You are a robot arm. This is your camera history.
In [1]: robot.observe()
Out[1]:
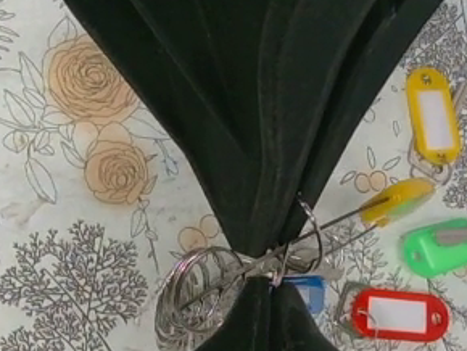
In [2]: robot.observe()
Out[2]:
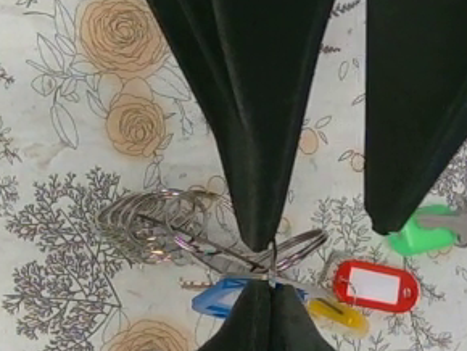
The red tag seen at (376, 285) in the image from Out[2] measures 2.2 centimeters across.
